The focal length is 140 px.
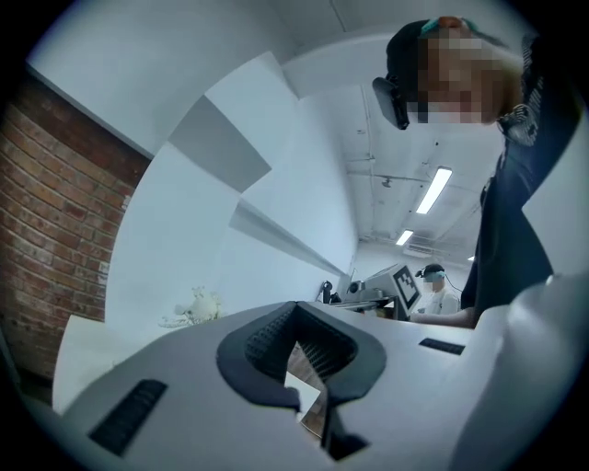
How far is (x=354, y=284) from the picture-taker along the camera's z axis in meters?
0.220

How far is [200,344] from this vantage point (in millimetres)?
48

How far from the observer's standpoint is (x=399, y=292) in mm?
163

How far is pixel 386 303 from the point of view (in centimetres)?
16.5

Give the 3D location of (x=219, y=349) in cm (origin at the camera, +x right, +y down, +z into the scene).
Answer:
(-3.4, 5.1, 4.8)

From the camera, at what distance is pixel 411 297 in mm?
167

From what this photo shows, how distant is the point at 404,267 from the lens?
0.184m

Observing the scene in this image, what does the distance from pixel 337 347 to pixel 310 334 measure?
2.5 cm

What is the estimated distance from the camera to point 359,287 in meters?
0.210

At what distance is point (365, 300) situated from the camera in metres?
0.181

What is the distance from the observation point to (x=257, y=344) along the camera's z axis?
63 mm

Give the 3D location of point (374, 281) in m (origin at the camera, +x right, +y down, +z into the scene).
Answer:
(0.121, 0.070, 0.191)

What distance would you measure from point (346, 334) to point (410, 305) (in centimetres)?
18.9

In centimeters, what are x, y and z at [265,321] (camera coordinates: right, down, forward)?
(-1.7, 5.1, 7.4)
